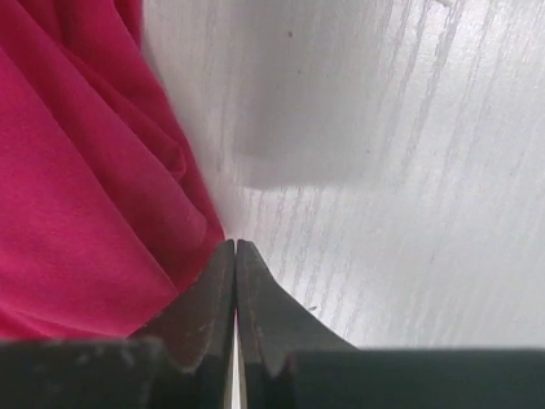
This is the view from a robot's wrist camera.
> Where along the depth axis is point [453, 188], counting from the camera in cm?
15.6 cm.
> For the log: distance between point [285, 163] and point [439, 126] in cm?
4.6 cm.
> Are the camera and point [249, 140] separated by more than 20 cm? True or false?
False.
> Which one is farther, camera-wise: point [5, 158] or point [285, 163]?
Point [285, 163].
> Report the depth value at point [269, 1]. (Unit: cm)
13.5 cm.
> I want to know how far point [244, 241] is from the camera. (Unit: cm)
14.2 cm.
